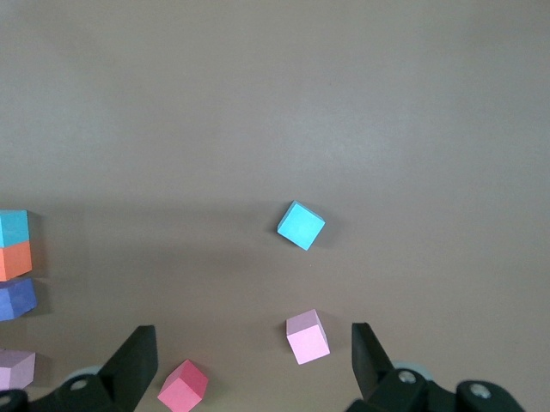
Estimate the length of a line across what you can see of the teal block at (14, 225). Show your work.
Real span ≈ 6.1 cm
Endpoints: (14, 210), (14, 244)
Apparent span = 244 − 210 = 34 px
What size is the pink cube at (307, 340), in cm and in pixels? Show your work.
Real span ≈ 8.1 cm
Endpoints: (297, 315), (315, 358)
Apparent span = √((315 − 297)² + (358 − 315)²) = 47 px
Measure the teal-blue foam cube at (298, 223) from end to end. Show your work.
Real span ≈ 6.4 cm
Endpoints: (285, 215), (316, 235)
Apparent span = √((316 − 285)² + (235 − 215)²) = 37 px
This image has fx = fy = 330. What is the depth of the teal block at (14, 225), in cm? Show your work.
Distance from the camera = focal length × real span ÷ apparent span = 330 × 6.1 ÷ 34 = 59.2 cm
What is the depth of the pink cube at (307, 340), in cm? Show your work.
Distance from the camera = focal length × real span ÷ apparent span = 330 × 8.1 ÷ 47 = 56.9 cm
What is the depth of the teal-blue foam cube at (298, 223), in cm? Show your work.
Distance from the camera = focal length × real span ÷ apparent span = 330 × 6.4 ÷ 37 = 57.1 cm
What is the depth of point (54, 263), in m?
0.64
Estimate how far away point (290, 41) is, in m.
0.58
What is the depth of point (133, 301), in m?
0.64
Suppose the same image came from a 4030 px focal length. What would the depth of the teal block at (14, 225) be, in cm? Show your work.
Distance from the camera = focal length × real span ÷ apparent span = 4030 × 6.1 ÷ 34 = 723.0 cm
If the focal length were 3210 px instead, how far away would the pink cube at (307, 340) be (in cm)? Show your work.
Distance from the camera = focal length × real span ÷ apparent span = 3210 × 8.1 ÷ 47 = 553.2 cm
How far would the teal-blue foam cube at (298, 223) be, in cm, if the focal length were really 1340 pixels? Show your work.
Distance from the camera = focal length × real span ÷ apparent span = 1340 × 6.4 ÷ 37 = 231.8 cm
